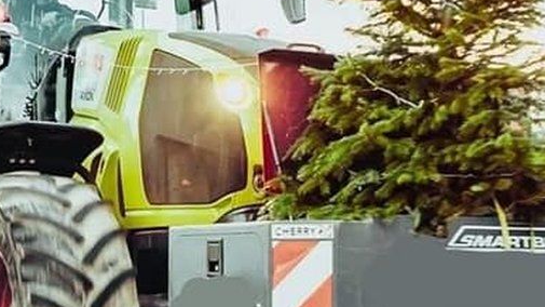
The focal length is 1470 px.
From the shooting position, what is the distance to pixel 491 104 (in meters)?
5.96

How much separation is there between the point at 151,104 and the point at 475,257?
6.78 ft

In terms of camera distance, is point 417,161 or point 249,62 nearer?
point 417,161

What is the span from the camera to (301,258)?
17.8 ft

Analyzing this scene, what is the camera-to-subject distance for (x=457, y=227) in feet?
18.7

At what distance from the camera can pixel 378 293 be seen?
5495mm

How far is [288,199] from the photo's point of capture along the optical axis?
610 cm

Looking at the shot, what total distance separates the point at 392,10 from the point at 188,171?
1.39 m

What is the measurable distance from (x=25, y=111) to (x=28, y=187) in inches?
53.6

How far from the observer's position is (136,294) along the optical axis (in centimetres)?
623

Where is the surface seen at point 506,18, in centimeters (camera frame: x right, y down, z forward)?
(97, -56, 611)

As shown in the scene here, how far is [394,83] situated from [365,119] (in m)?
0.20

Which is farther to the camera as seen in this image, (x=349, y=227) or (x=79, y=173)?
(x=79, y=173)

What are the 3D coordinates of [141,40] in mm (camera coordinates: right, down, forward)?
(-657, -568, 7365)

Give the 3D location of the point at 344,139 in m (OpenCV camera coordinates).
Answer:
(0.30, -0.06, 6.05)

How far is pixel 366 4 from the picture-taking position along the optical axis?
6.27 metres

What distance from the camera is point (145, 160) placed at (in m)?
7.01

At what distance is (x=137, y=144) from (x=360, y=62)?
4.50 ft

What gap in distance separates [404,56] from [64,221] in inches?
63.0

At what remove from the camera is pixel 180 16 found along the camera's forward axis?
324 inches
